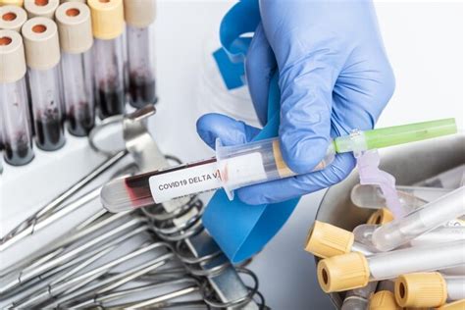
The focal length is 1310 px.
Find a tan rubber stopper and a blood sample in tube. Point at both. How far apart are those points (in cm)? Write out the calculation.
Tan rubber stopper: at (342, 272), depth ≈ 59.6 cm
Blood sample in tube: at (44, 81), depth ≈ 68.3 cm
Difference in the image plane ≈ 17.4 cm
Depth difference = 68.3 - 59.6 = 8.7 cm
Total distance = √(difference in the image plane² + depth difference²) = √(17.4² + 8.7²) = 19.5 cm
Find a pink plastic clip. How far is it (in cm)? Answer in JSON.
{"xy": [379, 180], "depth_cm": 62.6}
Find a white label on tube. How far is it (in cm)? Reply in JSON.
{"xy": [184, 181], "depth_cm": 61.8}
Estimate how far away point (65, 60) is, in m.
0.69
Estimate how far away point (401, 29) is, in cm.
78.3
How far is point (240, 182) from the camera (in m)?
0.62
